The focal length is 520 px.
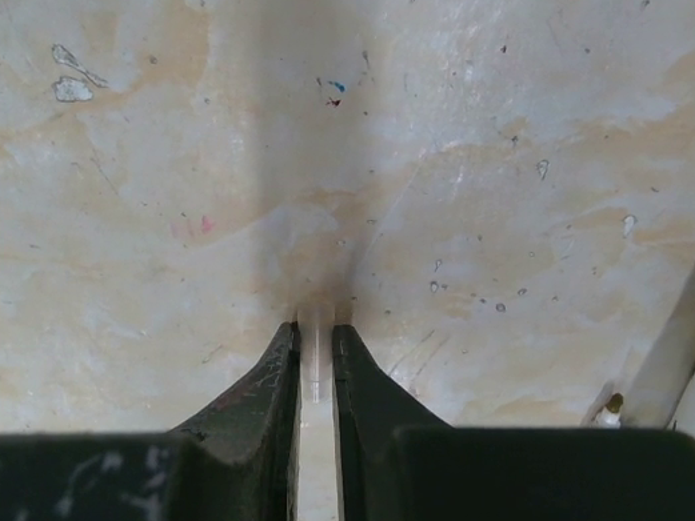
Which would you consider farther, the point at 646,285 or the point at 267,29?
the point at 646,285

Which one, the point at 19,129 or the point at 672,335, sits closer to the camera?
the point at 19,129

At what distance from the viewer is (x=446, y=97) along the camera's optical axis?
0.385 feet

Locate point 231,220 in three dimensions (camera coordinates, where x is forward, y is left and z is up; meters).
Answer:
(0.133, 0.030, 0.010)

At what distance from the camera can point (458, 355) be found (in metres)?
0.16

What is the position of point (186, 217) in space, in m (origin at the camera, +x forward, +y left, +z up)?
(0.132, 0.041, 0.011)

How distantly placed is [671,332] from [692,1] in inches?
3.66

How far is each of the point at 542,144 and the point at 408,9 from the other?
4.4 centimetres

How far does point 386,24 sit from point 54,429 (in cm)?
16.6

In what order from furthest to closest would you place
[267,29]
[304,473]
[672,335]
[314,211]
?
[304,473], [672,335], [314,211], [267,29]

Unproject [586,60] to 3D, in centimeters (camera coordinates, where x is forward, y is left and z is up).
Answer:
(11.3, -5.2, 4.3)

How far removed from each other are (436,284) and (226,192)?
62 mm

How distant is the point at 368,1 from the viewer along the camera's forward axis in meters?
0.11

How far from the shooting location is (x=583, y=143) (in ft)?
0.41

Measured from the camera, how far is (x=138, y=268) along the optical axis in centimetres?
14.0

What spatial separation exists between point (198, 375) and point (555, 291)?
0.359ft

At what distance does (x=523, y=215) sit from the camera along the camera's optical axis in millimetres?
134

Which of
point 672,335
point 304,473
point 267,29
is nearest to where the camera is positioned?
point 267,29

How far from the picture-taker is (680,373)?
16.6 cm

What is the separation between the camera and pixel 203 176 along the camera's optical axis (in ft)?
0.41

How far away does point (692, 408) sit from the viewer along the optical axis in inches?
5.92

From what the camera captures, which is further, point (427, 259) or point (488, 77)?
point (427, 259)

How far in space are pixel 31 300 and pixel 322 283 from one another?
83 mm
